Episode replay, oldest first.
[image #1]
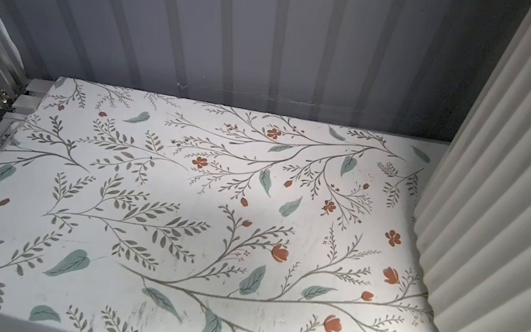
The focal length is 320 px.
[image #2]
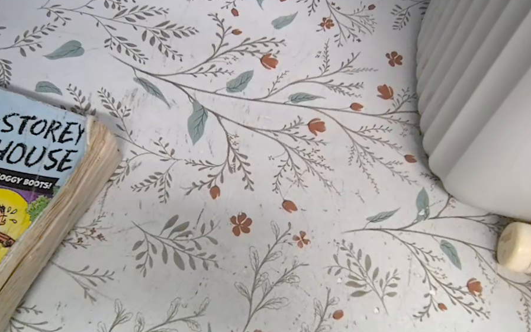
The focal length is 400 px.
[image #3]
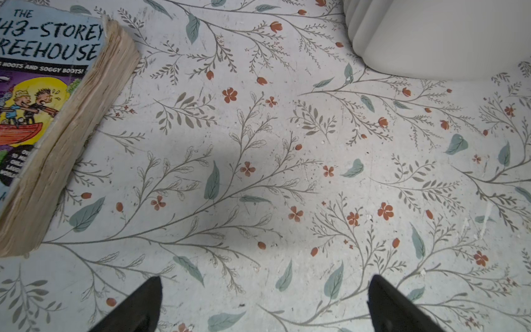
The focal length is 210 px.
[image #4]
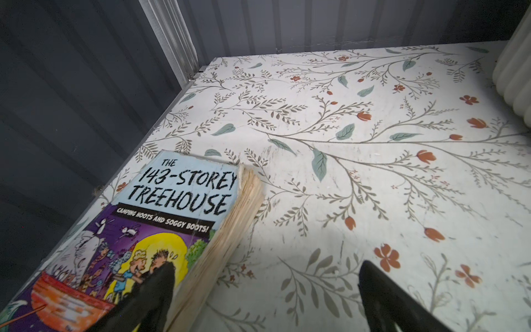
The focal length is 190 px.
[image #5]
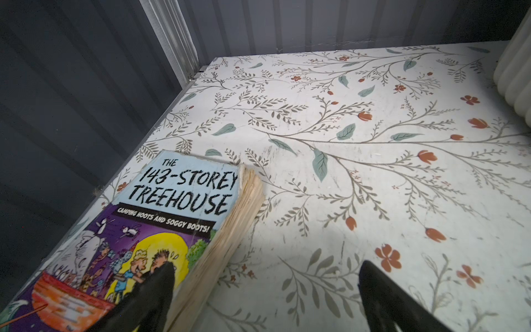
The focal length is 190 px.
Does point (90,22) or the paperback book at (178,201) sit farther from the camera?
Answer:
Point (90,22)
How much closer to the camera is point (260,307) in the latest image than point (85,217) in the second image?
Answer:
15.3 cm
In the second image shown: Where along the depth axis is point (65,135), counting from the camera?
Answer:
27.4 cm
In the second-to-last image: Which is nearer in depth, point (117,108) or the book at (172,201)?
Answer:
The book at (172,201)
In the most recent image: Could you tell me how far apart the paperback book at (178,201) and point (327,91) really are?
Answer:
23.3 cm
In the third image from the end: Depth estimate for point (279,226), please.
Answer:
19.8 cm
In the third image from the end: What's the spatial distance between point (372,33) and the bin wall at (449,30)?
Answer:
6.1 cm
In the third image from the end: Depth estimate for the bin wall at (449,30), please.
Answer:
18.3 cm
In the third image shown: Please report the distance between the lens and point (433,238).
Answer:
21.1 cm
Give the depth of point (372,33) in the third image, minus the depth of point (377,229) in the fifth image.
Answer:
6.7 cm
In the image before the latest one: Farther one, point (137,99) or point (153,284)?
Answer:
Point (137,99)
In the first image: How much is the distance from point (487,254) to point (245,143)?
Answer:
25.7 cm
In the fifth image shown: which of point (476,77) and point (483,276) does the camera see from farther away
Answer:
Point (476,77)
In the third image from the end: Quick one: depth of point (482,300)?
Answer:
20.1 cm
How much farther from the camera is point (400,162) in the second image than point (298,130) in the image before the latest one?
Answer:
10.5 cm
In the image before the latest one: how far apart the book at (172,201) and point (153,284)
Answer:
8.8 cm
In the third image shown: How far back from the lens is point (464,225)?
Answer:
21.8 cm
